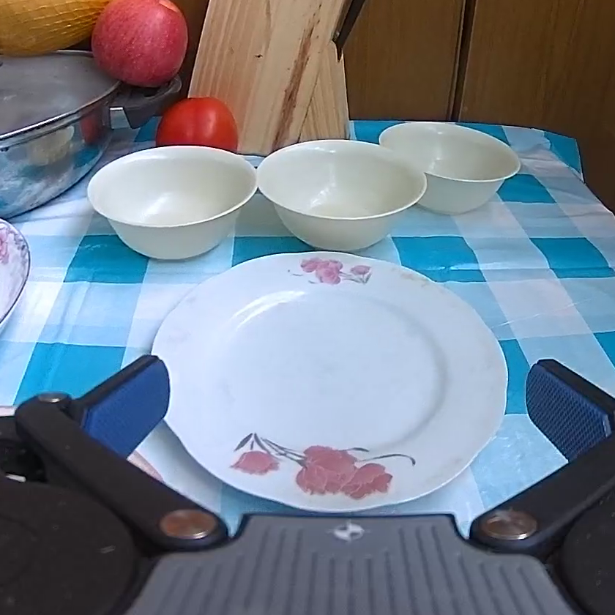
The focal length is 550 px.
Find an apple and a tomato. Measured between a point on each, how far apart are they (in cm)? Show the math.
Apple: pixel (141, 30), depth ≈ 37.5 cm
Tomato: pixel (206, 122), depth ≈ 42.2 cm
Gap in the image plane ≈ 7.9 cm
Depth gap = 42.2 − 37.5 = 4.7 cm
Distance = √(gap in the image plane² + depth gap²) = √(7.9² + 4.7²) = 9.2 cm
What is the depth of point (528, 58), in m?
0.550
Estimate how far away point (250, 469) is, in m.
0.206
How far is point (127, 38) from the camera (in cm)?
37.4
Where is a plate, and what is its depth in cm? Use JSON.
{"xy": [332, 380], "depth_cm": 26.2}
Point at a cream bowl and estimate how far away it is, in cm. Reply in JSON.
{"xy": [336, 195], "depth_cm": 41.3}
